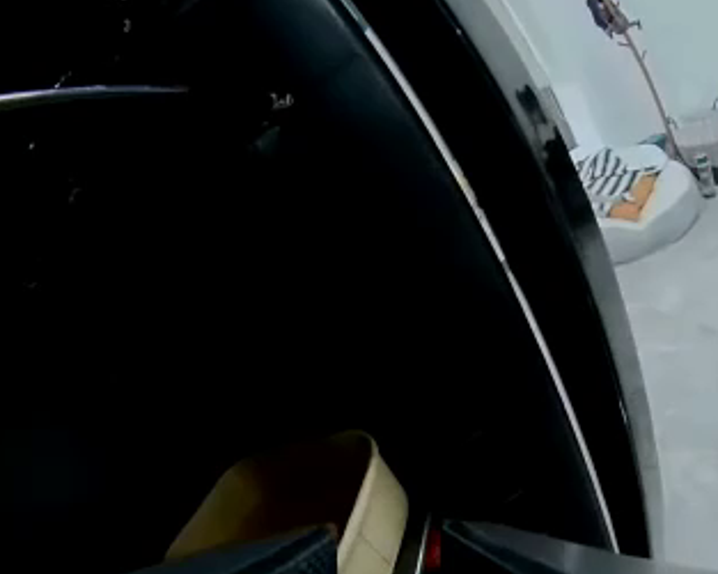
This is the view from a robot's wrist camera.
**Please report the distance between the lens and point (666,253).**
roughly 123.6 centimeters

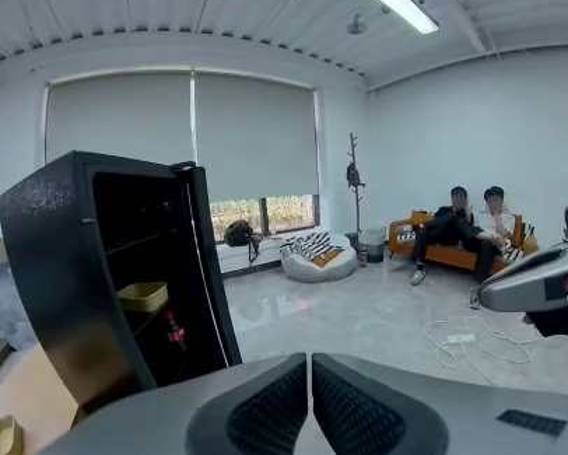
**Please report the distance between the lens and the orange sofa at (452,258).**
roughly 169.8 centimeters

